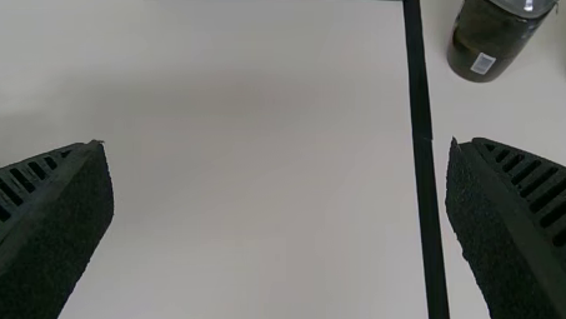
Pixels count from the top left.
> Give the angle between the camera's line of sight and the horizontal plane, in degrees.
69°.
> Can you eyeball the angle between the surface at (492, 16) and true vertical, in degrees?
1°.
